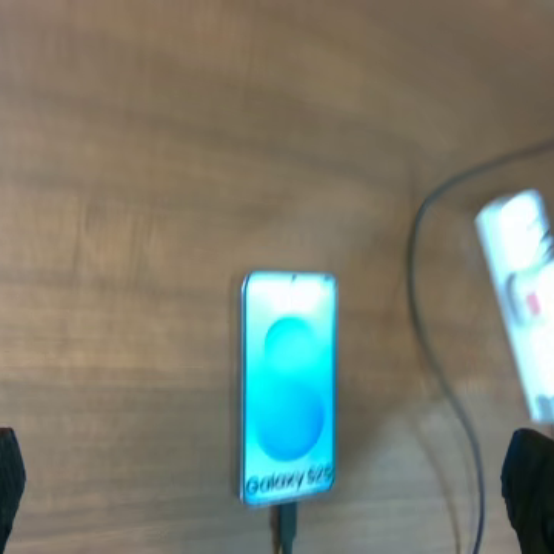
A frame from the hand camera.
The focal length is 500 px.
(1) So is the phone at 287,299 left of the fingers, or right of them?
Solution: right
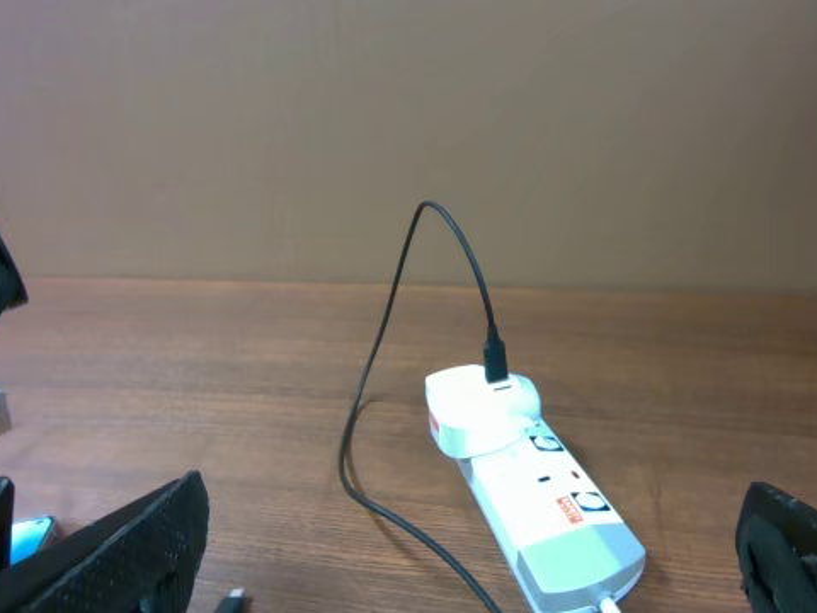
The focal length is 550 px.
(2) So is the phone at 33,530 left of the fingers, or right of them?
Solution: left
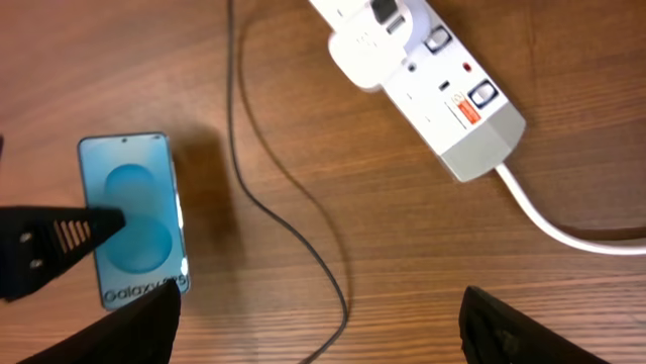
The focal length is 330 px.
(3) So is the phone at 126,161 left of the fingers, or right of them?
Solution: left
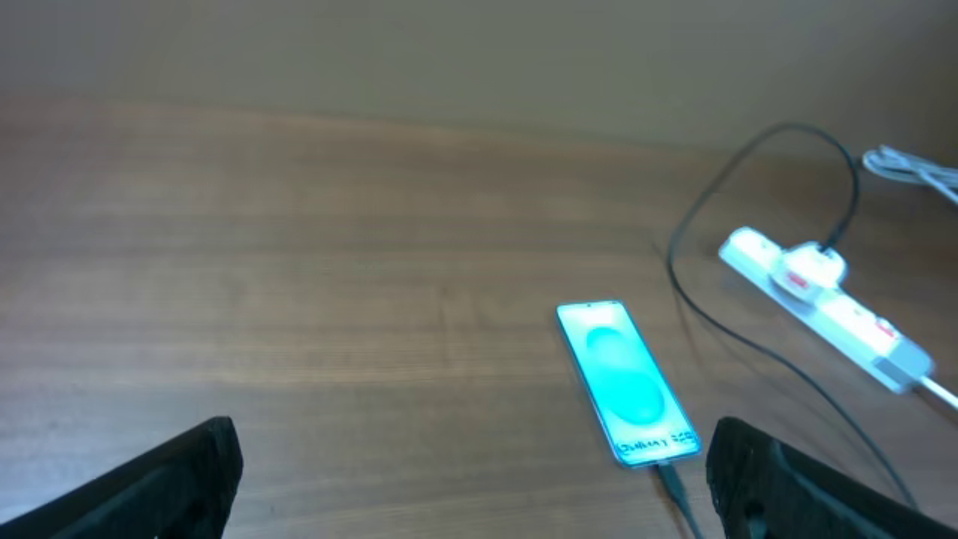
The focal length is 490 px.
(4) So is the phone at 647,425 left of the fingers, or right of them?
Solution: right
